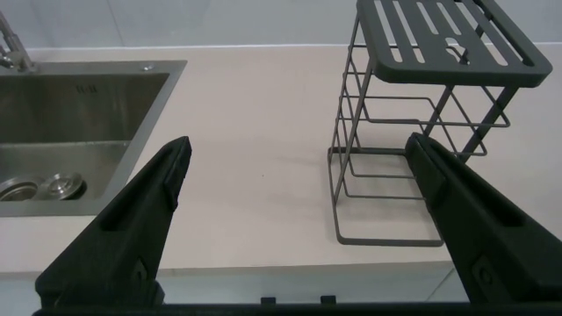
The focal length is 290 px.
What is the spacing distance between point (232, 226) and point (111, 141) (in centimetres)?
49.4

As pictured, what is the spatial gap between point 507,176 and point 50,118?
2.867 feet

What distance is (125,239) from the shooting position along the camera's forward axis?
0.075 m

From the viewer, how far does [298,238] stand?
1.049 feet

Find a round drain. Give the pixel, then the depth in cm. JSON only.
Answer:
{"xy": [43, 188], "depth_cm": 56.6}

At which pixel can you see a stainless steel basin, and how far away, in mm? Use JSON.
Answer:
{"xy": [88, 111], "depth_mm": 632}

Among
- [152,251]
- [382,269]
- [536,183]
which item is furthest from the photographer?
[536,183]

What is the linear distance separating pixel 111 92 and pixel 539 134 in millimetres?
802

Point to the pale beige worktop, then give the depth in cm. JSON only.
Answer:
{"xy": [262, 132], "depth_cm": 45.7}

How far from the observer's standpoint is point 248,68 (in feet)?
2.025

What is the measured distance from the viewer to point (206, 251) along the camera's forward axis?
1.008 feet

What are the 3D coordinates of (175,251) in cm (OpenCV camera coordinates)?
(-11.2, 9.5, 30.7)

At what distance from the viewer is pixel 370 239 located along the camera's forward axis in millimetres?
313

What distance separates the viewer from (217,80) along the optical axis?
580 mm

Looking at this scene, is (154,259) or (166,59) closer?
(154,259)

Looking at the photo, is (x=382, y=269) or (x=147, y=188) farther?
(x=382, y=269)

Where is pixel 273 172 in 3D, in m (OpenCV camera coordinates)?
(-0.008, 0.013, 0.392)

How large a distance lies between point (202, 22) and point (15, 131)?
49.7 centimetres

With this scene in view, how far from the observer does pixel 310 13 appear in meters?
0.671

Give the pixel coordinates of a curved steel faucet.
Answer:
(9,39)

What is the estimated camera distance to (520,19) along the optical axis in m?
0.714
